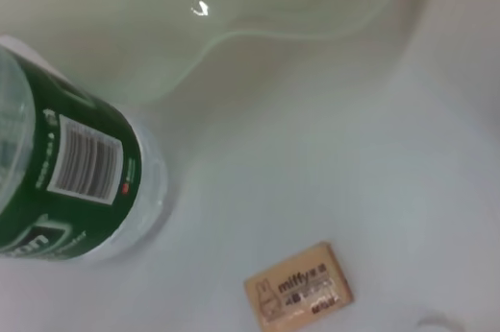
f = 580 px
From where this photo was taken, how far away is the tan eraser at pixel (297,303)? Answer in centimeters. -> 19.2 centimeters
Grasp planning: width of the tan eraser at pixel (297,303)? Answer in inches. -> 0.9 inches
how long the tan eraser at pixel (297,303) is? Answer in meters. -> 0.032 meters
